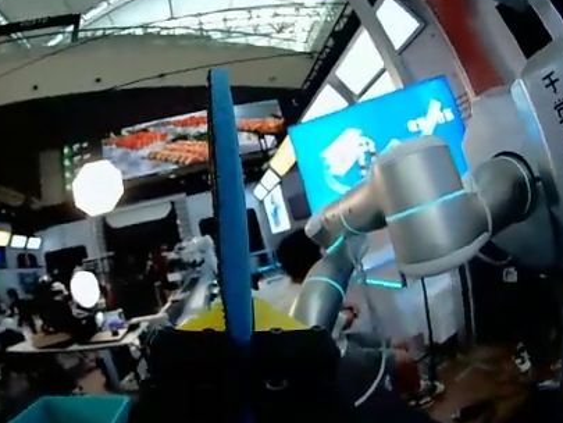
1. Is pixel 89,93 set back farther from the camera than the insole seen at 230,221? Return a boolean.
true
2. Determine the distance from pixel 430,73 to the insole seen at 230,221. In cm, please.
A string stretched from pixel 430,73 to the insole seen at 230,221 would measure 293.8 centimetres.
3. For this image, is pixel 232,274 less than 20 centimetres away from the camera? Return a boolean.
true
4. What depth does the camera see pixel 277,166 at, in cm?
The distance between the lens and pixel 277,166 is 660.3 centimetres.
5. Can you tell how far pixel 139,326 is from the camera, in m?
From the viewpoint of this photo, pixel 139,326 is 2.031 metres away.
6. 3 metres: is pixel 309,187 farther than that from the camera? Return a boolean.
false
